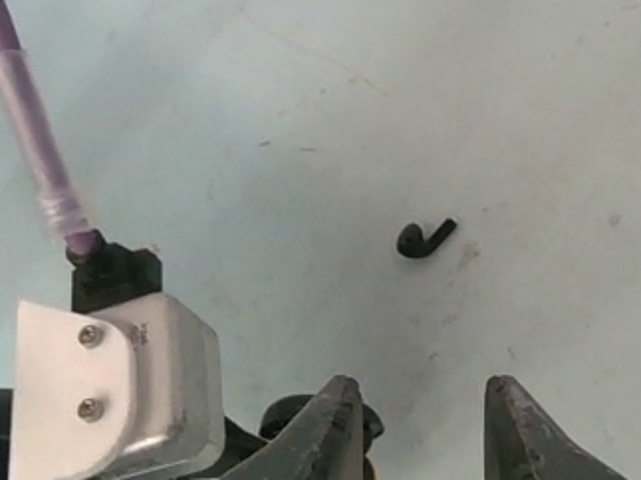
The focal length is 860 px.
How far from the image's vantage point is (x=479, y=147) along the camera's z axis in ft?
1.418

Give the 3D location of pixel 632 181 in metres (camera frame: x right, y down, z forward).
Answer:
(0.144, -0.027, 0.384)

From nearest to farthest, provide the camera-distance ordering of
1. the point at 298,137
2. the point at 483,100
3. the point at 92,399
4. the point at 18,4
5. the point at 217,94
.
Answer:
the point at 92,399
the point at 483,100
the point at 298,137
the point at 217,94
the point at 18,4

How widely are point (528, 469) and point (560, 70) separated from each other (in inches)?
14.36

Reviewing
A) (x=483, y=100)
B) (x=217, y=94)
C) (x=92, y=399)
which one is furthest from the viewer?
(x=217, y=94)

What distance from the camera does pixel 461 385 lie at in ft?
1.256

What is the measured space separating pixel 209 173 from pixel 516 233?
0.650ft

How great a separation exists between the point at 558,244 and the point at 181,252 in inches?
8.63

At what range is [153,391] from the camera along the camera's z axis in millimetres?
210

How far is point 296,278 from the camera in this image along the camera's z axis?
45.3cm

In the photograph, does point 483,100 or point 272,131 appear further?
point 272,131

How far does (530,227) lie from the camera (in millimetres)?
399

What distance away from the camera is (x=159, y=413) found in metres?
0.208

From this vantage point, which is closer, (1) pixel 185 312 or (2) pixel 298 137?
(1) pixel 185 312

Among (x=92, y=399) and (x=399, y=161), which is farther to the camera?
(x=399, y=161)

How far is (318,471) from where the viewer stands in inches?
3.91

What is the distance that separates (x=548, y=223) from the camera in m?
0.396

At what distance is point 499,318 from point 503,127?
10.3cm

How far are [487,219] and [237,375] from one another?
15.1 centimetres

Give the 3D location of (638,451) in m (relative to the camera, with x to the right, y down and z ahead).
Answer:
(0.130, 0.087, 0.333)

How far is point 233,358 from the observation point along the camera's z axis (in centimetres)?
45.2

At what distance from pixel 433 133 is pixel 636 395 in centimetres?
17.6

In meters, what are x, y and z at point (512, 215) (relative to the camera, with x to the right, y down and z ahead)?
(0.094, -0.012, 0.406)
